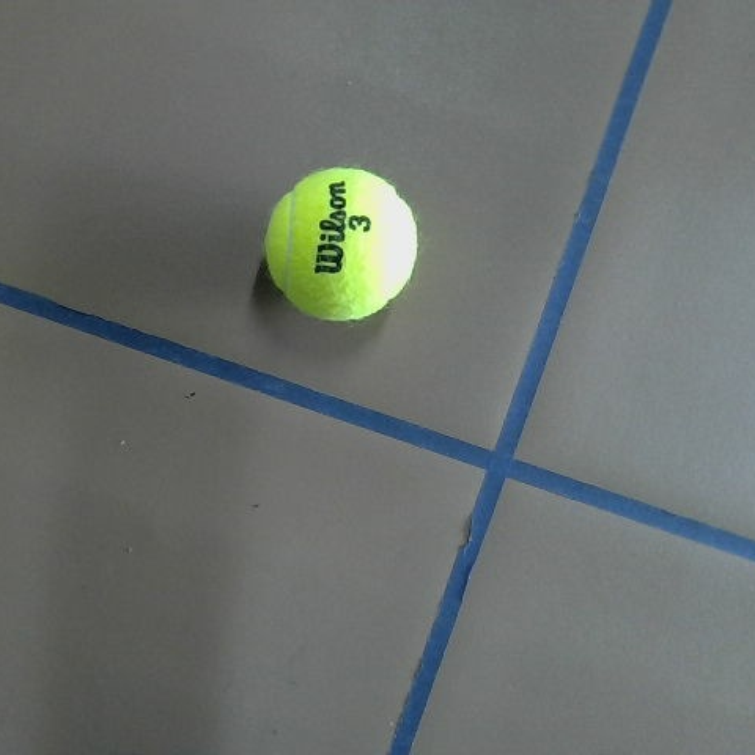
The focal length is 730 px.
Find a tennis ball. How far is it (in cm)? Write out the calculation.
Position in the image: (343, 236)
Opposite edges: (288, 297), (395, 190)
Span in the image = √((395 − 288)² + (297 − 190)²) = 151 px
Actual span ≈ 6.5 cm
Distance from the camera = focal length × actual span ÷ span in the image = 730 × 6.5 ÷ 151 = 31.4 cm
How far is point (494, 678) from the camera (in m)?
0.37
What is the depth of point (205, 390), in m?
0.37
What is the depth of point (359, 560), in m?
0.37
